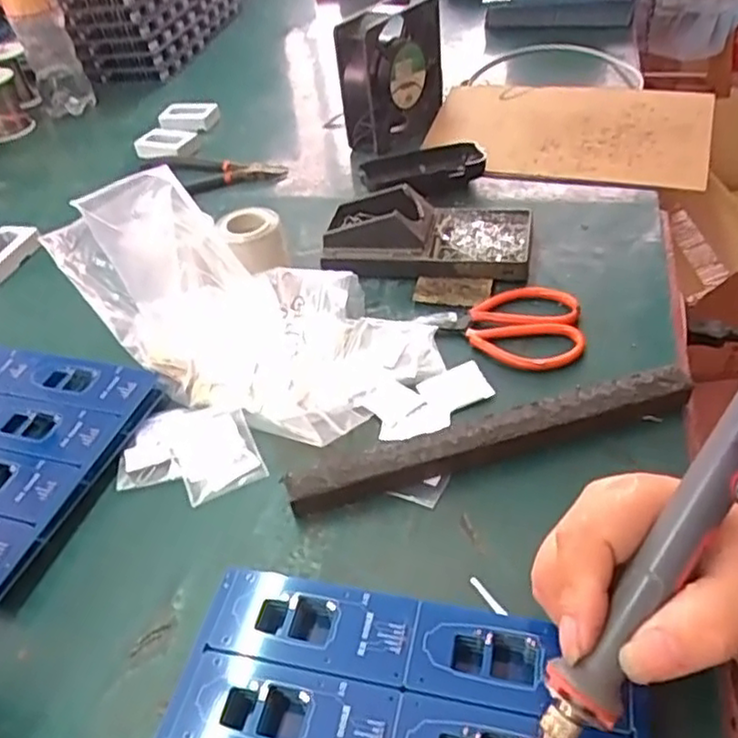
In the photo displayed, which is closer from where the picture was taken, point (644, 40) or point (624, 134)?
point (624, 134)

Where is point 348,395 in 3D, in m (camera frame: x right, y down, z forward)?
(-0.013, 0.017, 0.435)

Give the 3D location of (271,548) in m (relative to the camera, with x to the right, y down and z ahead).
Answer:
(-0.052, 0.096, 0.363)

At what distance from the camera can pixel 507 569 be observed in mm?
341

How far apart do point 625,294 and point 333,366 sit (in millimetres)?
211

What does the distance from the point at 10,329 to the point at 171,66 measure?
0.560m

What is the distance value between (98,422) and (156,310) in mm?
92

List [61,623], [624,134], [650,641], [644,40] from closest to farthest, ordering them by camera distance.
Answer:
[650,641], [61,623], [624,134], [644,40]

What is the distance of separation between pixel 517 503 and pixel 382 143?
0.435 meters

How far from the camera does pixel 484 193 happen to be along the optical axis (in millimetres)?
609

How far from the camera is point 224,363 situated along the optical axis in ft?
1.468

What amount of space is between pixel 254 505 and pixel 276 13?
112.6 cm

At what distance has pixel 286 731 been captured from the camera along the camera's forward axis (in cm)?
27.9

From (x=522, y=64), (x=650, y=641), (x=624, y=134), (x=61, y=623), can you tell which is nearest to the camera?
(x=650, y=641)

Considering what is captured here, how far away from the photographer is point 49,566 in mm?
372

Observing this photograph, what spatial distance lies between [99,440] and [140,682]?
150mm

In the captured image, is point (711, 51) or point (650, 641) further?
point (711, 51)

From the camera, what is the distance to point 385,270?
1.722 feet

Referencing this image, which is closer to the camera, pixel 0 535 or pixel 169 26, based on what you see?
pixel 0 535

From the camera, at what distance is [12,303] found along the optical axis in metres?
0.568

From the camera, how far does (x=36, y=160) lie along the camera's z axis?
2.562 feet

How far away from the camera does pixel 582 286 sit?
49.0 centimetres

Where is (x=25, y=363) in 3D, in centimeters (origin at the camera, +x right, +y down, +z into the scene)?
(-23.8, -0.4, 47.1)
